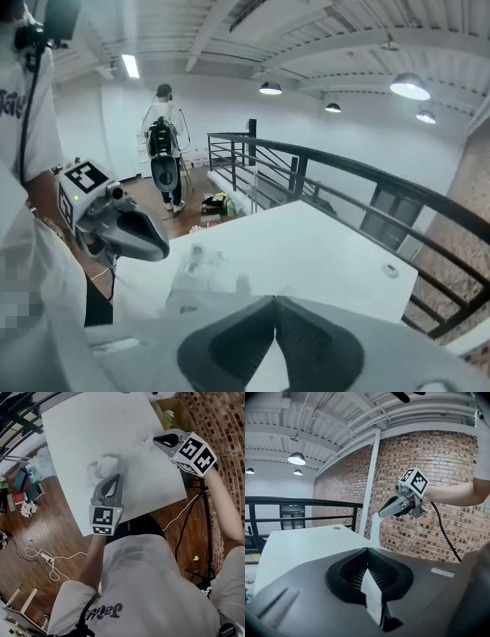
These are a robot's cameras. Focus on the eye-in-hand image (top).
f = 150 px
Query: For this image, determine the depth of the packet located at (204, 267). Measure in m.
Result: 0.323 m
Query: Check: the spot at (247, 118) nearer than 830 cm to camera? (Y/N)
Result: Y
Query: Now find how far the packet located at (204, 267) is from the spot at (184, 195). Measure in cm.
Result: 276.6 cm
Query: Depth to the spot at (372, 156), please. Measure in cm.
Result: 429.6 cm
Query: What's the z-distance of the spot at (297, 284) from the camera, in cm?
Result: 31.2 cm
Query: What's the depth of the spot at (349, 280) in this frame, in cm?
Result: 29.7 cm
